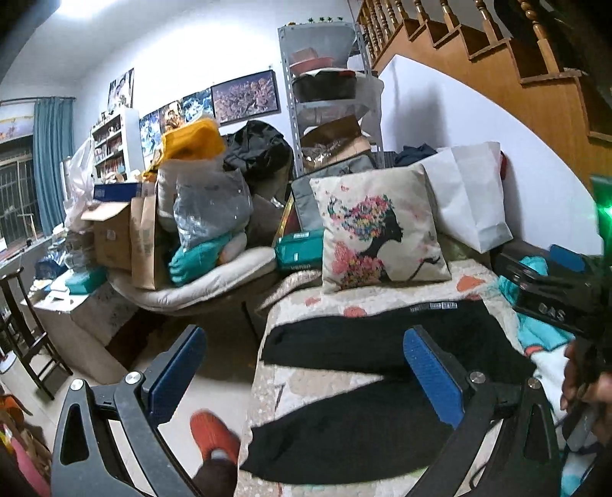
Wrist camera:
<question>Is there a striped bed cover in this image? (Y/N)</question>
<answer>N</answer>
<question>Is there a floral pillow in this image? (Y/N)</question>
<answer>Y</answer>
